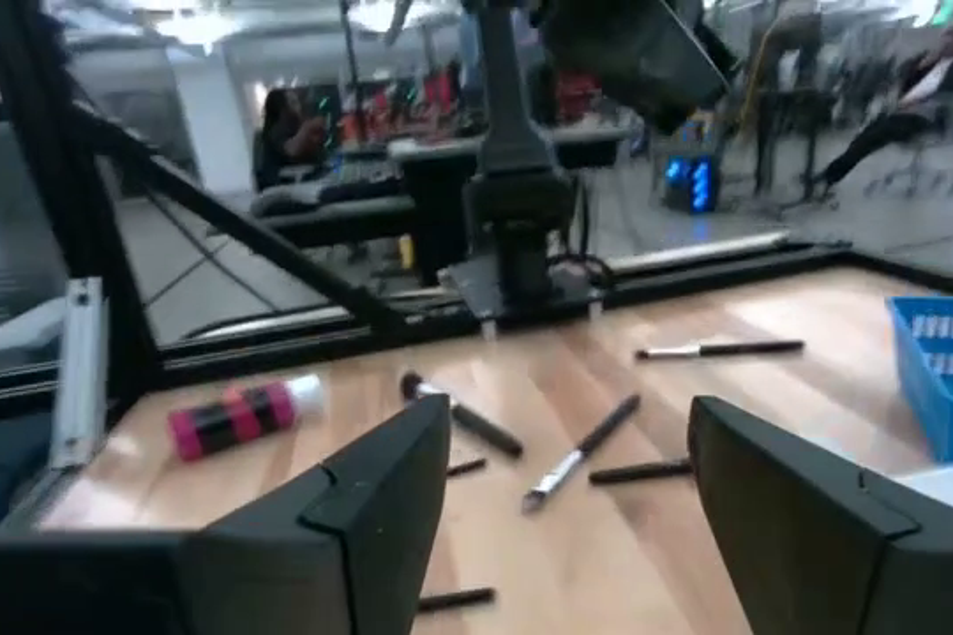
<question>How much do the fingers need to go left or right to get in line with the white cap near (x=302, y=387) in inches? Digits only. Count right as positive.</question>
<answer>-6.6</answer>
<question>The white cap near (x=302, y=387) — how far ahead of the fingertips along the approach axis in inches? Digits only.</question>
<answer>11.0</answer>
